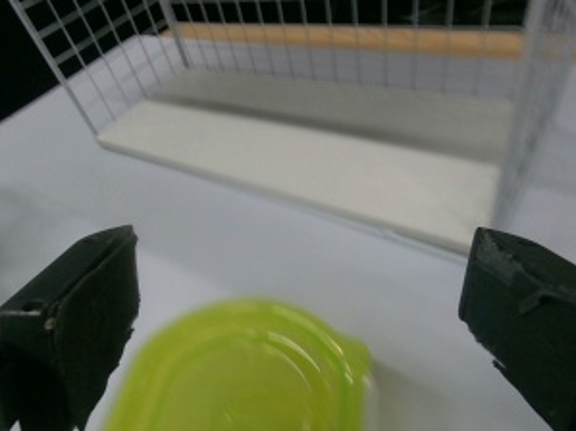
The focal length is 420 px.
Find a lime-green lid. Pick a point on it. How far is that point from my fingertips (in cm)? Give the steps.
Where the fingertips would meet: pixel (290, 255), depth ≈ 11.2 cm
Lime-green lid: pixel (245, 383), depth ≈ 17.2 cm
Ahead = object depth − fingertip depth = 17.2 − 11.2 = 6.0 cm
Right of the fingertips ≈ -1.4 cm
Down from the fingertips ≈ 5.7 cm
Distance = √(ahead² + right² + down²) = √(6.0² + (-1.4)² + 5.7²) = 8.4 cm
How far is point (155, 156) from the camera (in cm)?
40.0
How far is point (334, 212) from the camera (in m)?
0.297
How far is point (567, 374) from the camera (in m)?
0.064
